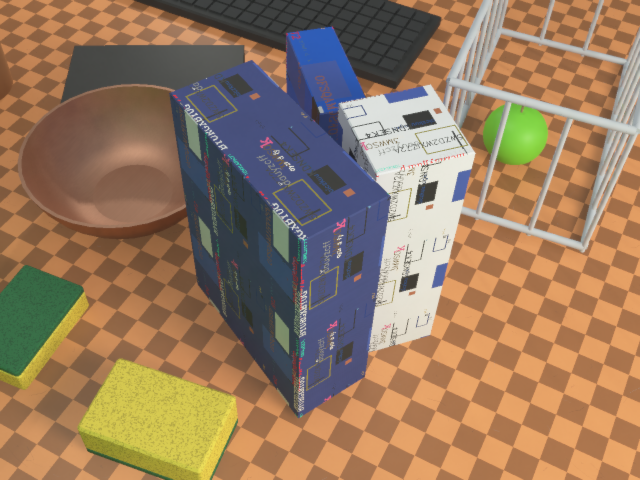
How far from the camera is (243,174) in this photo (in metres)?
0.469

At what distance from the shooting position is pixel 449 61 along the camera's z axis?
877 mm

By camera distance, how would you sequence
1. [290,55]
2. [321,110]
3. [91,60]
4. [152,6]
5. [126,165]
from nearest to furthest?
[321,110], [290,55], [126,165], [91,60], [152,6]

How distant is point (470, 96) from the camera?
0.811 meters

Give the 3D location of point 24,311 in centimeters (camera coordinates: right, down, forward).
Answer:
(-22.9, 5.5, 62.0)

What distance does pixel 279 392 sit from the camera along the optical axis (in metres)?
0.609

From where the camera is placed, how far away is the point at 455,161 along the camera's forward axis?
1.607ft

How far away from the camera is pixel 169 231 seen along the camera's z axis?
711mm

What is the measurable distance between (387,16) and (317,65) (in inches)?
13.30

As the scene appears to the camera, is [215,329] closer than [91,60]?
Yes

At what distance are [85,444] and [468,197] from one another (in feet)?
1.313

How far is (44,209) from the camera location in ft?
2.120

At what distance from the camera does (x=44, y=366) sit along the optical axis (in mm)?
620

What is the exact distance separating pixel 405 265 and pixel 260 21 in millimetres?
435

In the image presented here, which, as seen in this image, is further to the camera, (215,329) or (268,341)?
(215,329)

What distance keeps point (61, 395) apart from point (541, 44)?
2.066 ft

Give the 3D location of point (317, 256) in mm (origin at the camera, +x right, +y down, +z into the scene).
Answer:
(-1, 9, 458)
